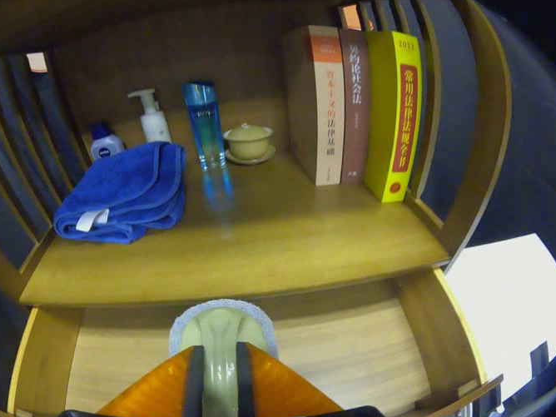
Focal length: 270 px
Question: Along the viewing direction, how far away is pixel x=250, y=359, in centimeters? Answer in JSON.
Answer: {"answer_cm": 10.7}

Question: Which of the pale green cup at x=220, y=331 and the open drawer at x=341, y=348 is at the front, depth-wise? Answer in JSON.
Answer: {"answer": "pale green cup"}

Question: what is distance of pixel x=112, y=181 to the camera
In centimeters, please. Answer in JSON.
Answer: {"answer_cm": 31.7}

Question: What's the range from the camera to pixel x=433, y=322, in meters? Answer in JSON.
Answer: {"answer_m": 0.281}

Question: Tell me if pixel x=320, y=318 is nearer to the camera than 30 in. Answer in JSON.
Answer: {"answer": true}

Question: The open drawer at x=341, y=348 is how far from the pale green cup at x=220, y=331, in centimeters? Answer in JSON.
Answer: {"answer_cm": 25.3}

